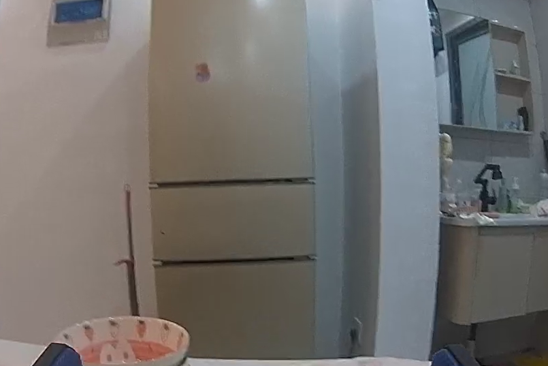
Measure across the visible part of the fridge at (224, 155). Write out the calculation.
Real size ≈ 49.7 cm
Edge pixels: (150, 156), (312, 154)
Apparent size = √((312 - 150)² + (156 - 154)²) = 162 px
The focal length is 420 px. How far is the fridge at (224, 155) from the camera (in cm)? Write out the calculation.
Distance from the camera = focal length × real size / apparent size = 420 × 49.7 / 162 = 128.9 cm
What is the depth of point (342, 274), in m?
1.801
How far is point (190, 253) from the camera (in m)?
1.265
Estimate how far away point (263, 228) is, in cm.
127.4
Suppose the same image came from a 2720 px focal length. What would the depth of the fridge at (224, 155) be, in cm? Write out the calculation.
Distance from the camera = focal length × real size / apparent size = 2720 × 49.7 / 162 = 834.5 cm
